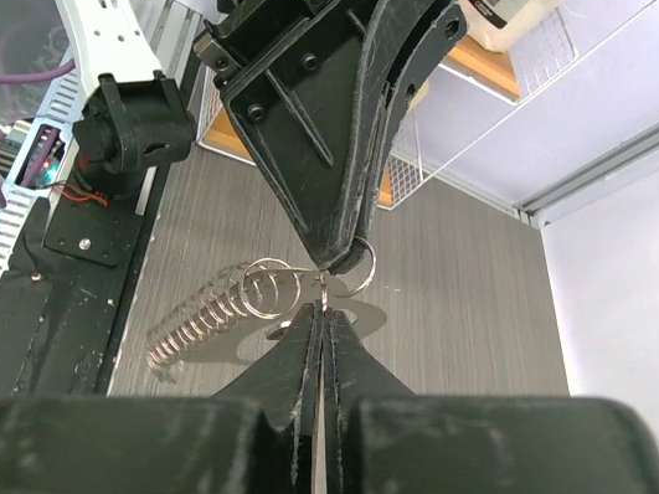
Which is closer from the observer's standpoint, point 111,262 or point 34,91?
point 111,262

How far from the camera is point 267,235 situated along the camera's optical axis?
60.0 centimetres

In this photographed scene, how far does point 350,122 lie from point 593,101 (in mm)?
745

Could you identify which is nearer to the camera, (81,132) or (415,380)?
(81,132)

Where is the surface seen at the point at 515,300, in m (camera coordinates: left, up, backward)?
(-0.317, -0.092, -0.823)

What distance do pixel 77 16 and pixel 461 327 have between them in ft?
1.970

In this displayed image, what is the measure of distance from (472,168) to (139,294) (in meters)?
0.653

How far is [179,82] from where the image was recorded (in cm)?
62.5

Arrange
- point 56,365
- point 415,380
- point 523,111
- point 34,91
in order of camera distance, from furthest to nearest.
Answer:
point 523,111 > point 415,380 > point 34,91 > point 56,365

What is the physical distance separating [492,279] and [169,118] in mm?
592

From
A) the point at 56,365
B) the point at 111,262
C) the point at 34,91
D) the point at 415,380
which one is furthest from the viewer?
the point at 415,380

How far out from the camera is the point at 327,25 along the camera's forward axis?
7.35 inches

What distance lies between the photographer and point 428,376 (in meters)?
0.647

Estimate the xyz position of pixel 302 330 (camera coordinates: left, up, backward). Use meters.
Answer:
(0.007, -0.021, -0.119)

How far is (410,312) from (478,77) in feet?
1.039

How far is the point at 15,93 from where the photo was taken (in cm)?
49.9

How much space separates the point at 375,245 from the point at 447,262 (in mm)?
144

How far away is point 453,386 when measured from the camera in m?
0.664

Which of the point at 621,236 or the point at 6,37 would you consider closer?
the point at 6,37

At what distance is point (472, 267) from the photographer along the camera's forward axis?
0.797 meters

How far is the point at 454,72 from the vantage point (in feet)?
1.689

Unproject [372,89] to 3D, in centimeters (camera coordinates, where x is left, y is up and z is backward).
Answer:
(-1.6, 5.8, -18.2)

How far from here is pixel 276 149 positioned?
19.6cm
